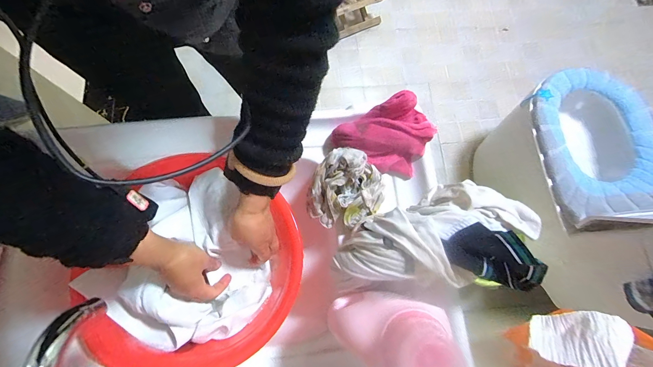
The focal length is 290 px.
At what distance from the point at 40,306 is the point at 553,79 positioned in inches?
50.46

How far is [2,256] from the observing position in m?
0.441

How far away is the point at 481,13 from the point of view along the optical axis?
1514 millimetres

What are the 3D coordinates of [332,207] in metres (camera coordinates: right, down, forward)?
(0.009, 0.038, 0.457)

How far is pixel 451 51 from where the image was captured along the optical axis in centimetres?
147.3

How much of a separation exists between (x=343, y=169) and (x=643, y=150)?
0.973 metres

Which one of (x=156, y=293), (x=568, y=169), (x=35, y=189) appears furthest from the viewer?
(x=568, y=169)

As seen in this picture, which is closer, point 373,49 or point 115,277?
point 115,277

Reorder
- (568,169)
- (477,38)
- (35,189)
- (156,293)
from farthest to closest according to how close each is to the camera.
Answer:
(477,38)
(568,169)
(156,293)
(35,189)

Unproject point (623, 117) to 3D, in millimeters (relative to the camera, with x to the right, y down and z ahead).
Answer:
(893, -199, 883)

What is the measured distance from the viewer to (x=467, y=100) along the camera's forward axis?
54.11 inches

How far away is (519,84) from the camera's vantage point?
1.336 meters

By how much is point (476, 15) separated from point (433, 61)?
390 millimetres

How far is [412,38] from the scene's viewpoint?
1384mm

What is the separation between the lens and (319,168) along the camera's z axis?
45.4cm

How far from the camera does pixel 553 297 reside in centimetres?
81.2

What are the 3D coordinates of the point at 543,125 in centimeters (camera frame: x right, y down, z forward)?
(62.1, -16.6, 83.8)

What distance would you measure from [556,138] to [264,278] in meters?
0.875

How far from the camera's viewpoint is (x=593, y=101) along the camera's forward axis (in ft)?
2.958

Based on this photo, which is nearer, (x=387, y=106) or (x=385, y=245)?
(x=385, y=245)

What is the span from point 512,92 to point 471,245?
1.337m

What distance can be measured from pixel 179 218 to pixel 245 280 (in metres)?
0.191

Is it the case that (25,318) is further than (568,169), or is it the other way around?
(568,169)
